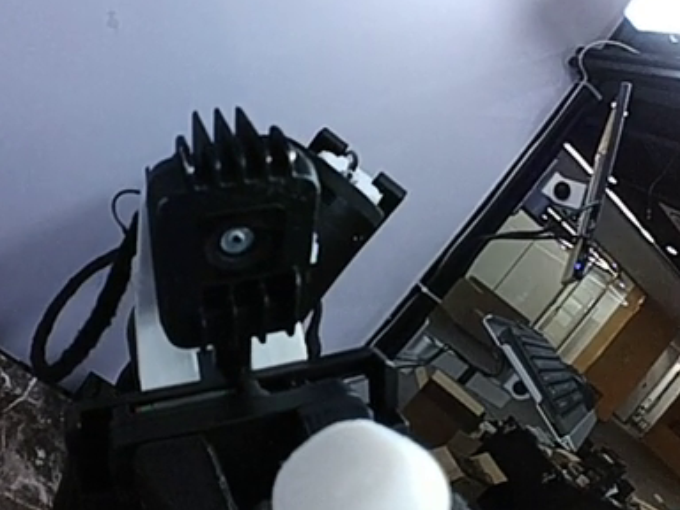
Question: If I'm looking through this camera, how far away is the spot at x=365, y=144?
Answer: 28.4 inches.

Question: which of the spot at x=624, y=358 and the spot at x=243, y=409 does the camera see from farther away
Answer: The spot at x=624, y=358.

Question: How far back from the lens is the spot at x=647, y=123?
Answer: 174.6 inches.

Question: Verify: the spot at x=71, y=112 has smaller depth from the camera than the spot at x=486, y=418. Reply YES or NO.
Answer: YES.

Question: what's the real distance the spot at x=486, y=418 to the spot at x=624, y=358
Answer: 96.3 inches.

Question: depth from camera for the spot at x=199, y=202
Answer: 4.7 inches.

